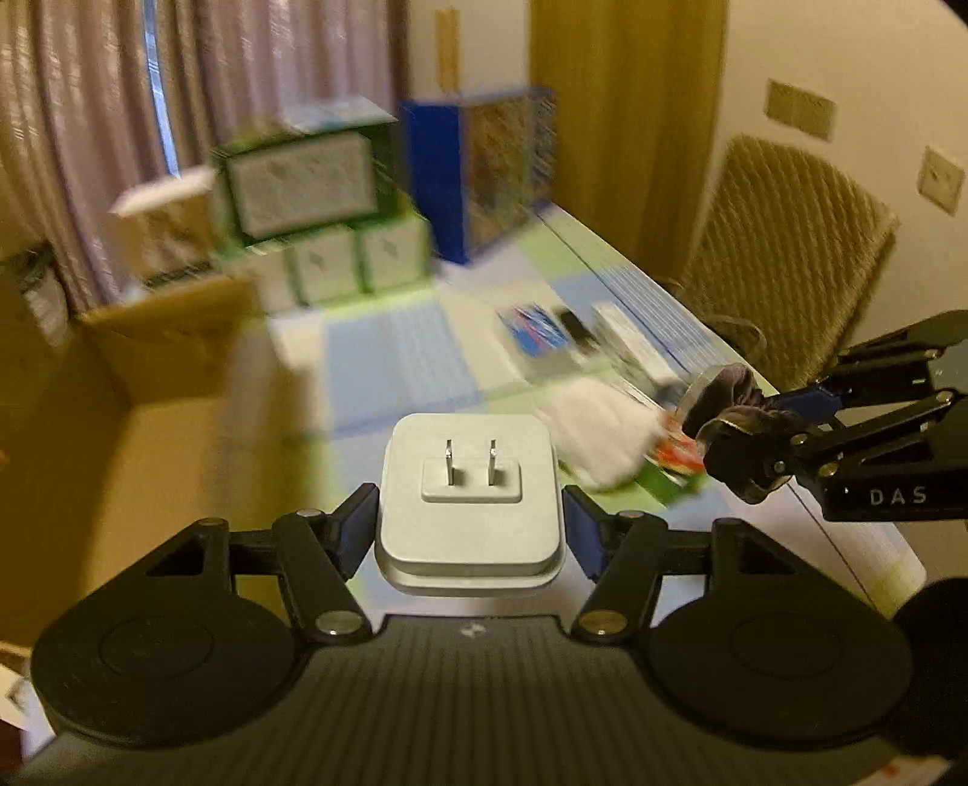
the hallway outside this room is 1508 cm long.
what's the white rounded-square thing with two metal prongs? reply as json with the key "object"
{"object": "power adapter"}
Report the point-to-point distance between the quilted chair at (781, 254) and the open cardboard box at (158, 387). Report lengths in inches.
41.4 in
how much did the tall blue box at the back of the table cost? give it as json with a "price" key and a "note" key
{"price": null, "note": "can't tell the price from the photo"}
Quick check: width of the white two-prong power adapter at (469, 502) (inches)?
2.1 in
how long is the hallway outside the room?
1508 cm
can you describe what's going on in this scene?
a gripper is holding a white plug-in adapter above a table with a patterned cover in blue, green and white. there's an open cardboard box on the left, several boxes at the back near the curtains, and some small items on the right. a chair stands by the wall, and another black gripper reaches in from the right.
